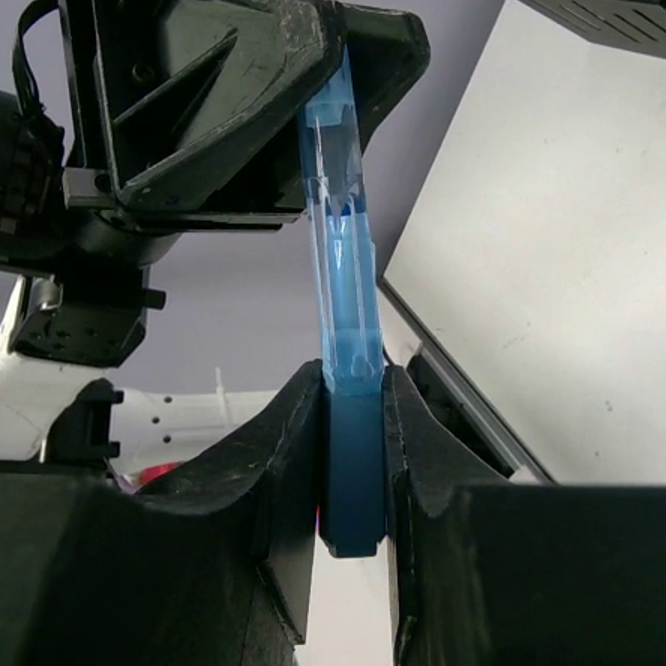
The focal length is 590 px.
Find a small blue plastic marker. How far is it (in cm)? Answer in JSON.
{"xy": [353, 509], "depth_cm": 11.5}
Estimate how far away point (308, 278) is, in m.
0.819
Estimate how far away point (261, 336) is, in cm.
83.5
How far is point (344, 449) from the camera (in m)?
0.118
